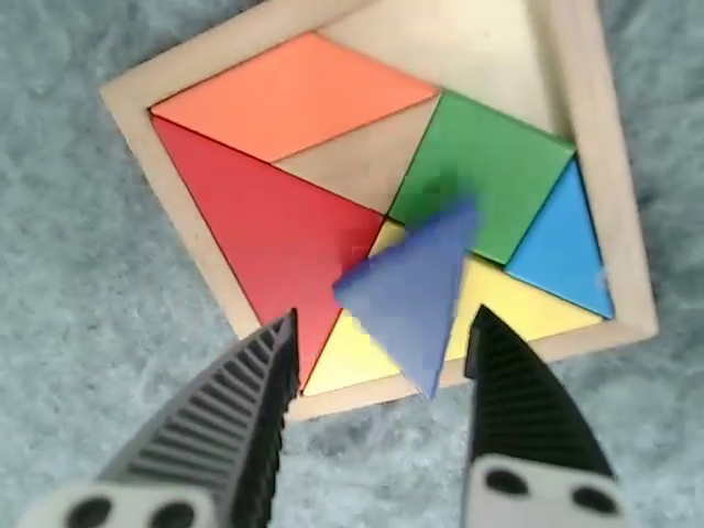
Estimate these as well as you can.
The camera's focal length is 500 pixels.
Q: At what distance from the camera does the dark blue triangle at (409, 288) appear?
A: Along the camera's viewing axis, the dark blue triangle at (409, 288) is 135 mm out.
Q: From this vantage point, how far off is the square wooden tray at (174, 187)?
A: Looking through the camera, the square wooden tray at (174, 187) is about 146 mm away.
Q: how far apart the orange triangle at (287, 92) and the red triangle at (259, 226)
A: The distance separating the orange triangle at (287, 92) and the red triangle at (259, 226) is roughly 39 mm.
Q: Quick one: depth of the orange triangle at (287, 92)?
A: The camera is separated from the orange triangle at (287, 92) by 130 mm.
